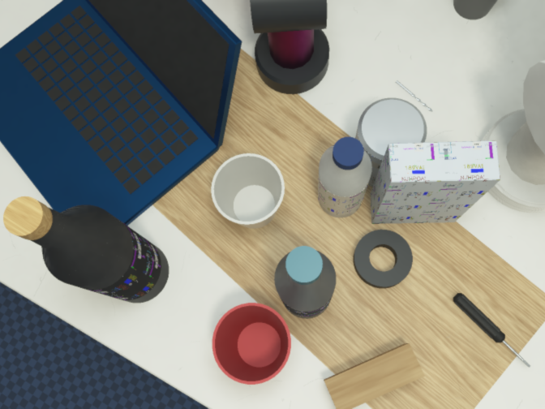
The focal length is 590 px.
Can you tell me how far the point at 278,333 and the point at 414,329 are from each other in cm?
15.8

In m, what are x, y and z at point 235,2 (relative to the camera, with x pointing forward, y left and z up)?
(0.806, 0.051, 0.279)

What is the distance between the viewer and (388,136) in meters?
0.627

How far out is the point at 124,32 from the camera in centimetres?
76.3

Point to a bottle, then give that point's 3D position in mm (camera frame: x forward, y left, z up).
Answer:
[306, 281], at (473, -27, -63)

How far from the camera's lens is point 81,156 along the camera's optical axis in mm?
750

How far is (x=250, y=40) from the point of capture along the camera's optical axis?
790 mm

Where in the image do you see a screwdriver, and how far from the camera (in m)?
(482, 321), 0.665 m

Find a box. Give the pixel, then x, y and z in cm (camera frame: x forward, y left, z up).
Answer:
[432, 181], at (54.2, -14.8, 2.1)

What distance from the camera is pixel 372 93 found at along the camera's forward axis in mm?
759

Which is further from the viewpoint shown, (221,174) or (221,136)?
(221,136)

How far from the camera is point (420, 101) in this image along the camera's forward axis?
0.749 metres

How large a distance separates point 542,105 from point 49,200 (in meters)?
0.572

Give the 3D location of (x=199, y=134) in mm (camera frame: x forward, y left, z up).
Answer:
(747, 94, 90)

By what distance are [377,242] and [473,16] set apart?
1.084 ft

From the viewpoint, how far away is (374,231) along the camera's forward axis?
0.694 meters

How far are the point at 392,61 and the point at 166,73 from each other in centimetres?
29.3

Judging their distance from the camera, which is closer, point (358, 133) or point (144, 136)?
point (358, 133)

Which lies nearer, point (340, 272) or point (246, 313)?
point (246, 313)

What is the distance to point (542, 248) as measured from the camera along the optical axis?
0.696m
